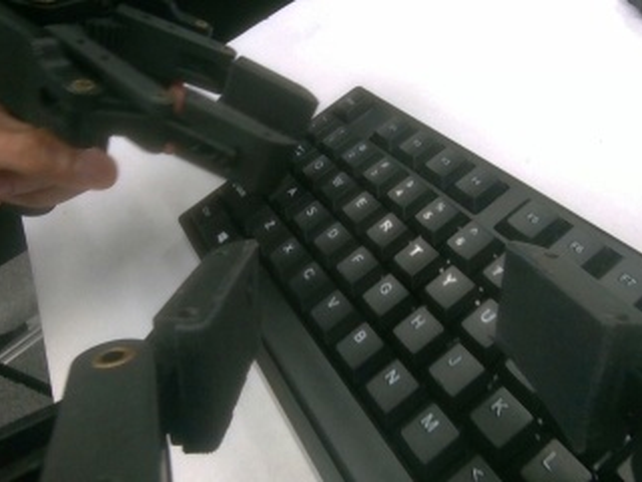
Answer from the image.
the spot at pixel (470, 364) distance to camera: 5 in
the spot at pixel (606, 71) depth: 9 in
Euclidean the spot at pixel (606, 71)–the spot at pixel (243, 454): 10 in
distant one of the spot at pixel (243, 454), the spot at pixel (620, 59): the spot at pixel (620, 59)
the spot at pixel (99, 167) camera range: 8 in
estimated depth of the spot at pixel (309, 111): 8 in
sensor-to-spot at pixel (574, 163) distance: 8 in
